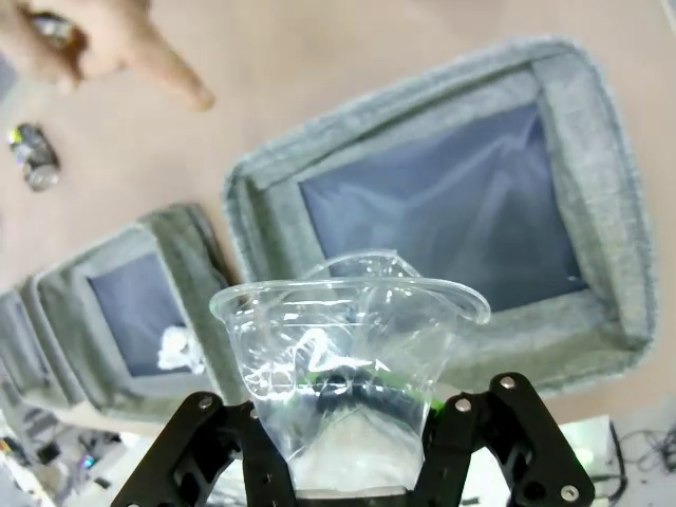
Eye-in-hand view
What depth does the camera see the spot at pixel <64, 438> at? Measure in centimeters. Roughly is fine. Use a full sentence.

The distance from the camera to the spot at pixel <64, 438> is 164 cm.

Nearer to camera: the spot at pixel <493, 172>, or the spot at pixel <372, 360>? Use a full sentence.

Looking at the spot at pixel <493, 172> and the spot at pixel <372, 360>, the camera sits closer to the spot at pixel <372, 360>.

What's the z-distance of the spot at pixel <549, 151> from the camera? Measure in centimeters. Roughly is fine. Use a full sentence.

Relative to the camera, the spot at pixel <549, 151> sits at a depth of 25 cm.

